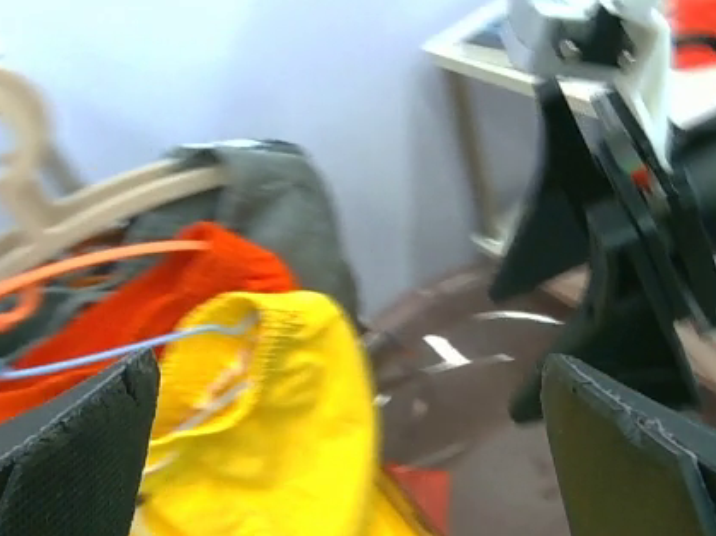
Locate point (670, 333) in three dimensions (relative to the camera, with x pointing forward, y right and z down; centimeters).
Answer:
(23.6, 11.2, 2.3)

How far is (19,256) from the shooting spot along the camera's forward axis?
18.36 inches

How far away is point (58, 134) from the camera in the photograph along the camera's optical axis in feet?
1.962

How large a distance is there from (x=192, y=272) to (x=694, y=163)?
12.42 inches

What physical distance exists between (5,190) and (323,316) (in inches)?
8.93

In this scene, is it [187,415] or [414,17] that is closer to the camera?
[187,415]

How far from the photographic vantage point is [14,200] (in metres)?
0.446

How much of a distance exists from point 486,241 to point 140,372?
0.813 metres

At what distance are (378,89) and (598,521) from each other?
0.701 metres

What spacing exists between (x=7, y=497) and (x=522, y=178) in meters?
0.904

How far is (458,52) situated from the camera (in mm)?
705

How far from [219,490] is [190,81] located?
1.243ft

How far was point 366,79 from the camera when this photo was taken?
29.71 inches

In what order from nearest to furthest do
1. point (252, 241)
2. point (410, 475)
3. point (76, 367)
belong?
point (76, 367)
point (252, 241)
point (410, 475)

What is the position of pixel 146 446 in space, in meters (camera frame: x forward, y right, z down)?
(0.141, -0.044, 0.038)

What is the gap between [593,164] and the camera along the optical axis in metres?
0.309

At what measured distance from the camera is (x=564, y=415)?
0.433 feet

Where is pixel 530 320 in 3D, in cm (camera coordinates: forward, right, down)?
(82.1, 21.3, 6.4)

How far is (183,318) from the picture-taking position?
456mm

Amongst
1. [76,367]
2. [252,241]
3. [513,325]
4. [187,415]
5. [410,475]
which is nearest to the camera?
[76,367]

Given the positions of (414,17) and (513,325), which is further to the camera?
(513,325)

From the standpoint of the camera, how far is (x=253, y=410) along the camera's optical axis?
478mm

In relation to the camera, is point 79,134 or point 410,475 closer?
point 79,134
